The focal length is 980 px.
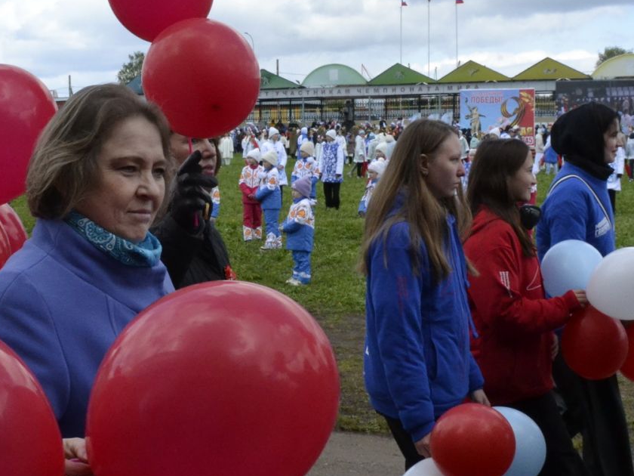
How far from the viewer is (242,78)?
3.03 metres

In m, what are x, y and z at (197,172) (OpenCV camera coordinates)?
(-0.37, -0.20, 2.96)

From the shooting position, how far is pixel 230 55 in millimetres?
2994

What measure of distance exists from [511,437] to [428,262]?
0.63m

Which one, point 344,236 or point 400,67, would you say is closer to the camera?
point 344,236

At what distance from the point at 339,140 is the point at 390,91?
31.9 m

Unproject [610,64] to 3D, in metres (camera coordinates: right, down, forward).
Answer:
(13.78, -8.21, 48.83)

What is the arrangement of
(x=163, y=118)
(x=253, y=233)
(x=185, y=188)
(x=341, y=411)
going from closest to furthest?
(x=163, y=118) → (x=185, y=188) → (x=341, y=411) → (x=253, y=233)

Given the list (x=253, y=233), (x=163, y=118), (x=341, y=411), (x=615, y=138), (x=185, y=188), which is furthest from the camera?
(x=253, y=233)

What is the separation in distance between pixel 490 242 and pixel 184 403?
104 inches

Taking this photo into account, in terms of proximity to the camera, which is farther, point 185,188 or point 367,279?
point 367,279

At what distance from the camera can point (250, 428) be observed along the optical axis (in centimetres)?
151

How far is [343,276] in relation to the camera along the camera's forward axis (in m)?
12.5

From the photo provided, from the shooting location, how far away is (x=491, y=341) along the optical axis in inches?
155

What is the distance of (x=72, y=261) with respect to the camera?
1.88 meters

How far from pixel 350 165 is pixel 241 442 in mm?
34980

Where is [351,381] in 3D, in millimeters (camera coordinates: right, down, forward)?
(247, 1067, 7373)

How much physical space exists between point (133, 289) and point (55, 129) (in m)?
0.36

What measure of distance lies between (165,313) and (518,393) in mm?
2579

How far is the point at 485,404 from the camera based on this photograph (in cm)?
356

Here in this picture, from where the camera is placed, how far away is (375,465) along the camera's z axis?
5.52 metres

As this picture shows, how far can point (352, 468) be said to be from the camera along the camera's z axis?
545 cm

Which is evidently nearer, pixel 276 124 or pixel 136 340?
pixel 136 340
